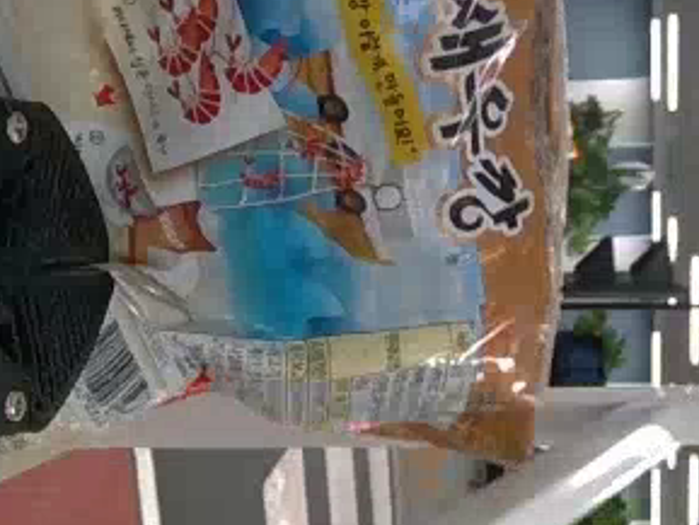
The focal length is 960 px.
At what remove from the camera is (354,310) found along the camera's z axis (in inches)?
7.60

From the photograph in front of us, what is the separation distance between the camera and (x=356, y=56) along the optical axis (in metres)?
0.181

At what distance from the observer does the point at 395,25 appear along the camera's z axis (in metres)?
0.179

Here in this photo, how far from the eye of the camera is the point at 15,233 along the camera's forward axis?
0.509 ft

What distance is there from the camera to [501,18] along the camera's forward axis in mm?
179

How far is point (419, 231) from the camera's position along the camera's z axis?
7.42 inches

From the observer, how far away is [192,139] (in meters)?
0.187

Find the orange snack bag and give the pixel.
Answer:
(301, 148)
